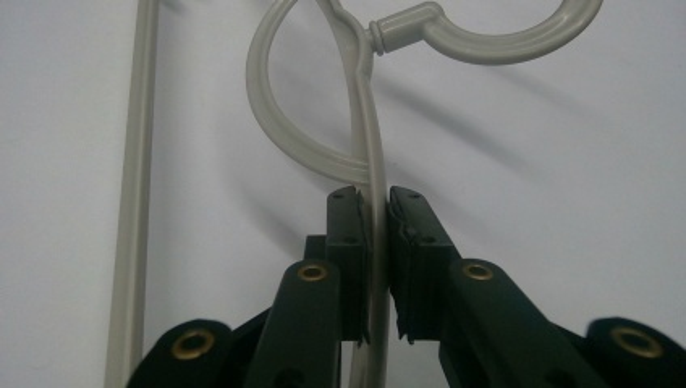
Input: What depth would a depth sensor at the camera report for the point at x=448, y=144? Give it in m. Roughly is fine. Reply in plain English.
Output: Roughly 0.18m.
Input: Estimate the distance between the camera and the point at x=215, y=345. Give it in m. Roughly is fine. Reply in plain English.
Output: The point at x=215, y=345 sits about 0.06m away.
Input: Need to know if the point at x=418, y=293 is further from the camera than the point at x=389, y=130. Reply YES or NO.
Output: NO
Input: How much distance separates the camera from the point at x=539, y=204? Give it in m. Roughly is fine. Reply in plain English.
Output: I'd estimate 0.17m.
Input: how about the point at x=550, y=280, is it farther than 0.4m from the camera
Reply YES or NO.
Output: NO
